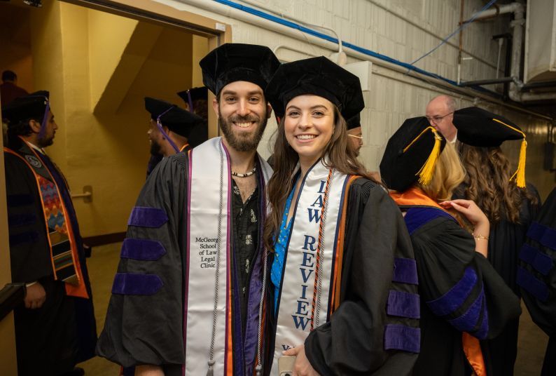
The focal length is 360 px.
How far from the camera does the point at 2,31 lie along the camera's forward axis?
677 centimetres

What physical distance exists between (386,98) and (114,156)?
423 centimetres

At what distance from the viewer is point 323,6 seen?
320cm

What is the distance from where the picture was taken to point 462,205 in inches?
65.1

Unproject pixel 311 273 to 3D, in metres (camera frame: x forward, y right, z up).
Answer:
(1.27, 0.12, -0.30)

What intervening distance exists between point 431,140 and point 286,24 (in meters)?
1.84

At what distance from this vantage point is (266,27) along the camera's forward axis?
268 centimetres

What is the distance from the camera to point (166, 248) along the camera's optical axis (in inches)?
52.4

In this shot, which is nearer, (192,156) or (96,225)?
(192,156)

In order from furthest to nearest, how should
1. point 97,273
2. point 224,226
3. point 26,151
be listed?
point 97,273 > point 26,151 > point 224,226

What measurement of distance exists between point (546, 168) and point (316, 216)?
431 inches

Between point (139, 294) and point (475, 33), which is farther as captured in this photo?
point (475, 33)

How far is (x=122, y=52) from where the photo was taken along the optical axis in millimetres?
4637

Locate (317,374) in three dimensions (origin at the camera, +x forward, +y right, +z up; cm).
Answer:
(113, 12, -59)

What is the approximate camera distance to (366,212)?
46.4 inches

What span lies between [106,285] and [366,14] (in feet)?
13.9

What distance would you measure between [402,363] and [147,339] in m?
0.86

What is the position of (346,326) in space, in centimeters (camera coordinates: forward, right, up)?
(111, 21, -43)

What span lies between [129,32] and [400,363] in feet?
15.1

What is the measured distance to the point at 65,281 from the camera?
2496 mm

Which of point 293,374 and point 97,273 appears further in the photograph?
point 97,273

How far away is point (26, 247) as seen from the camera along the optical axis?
226 cm

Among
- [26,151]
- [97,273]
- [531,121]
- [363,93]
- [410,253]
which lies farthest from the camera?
[531,121]
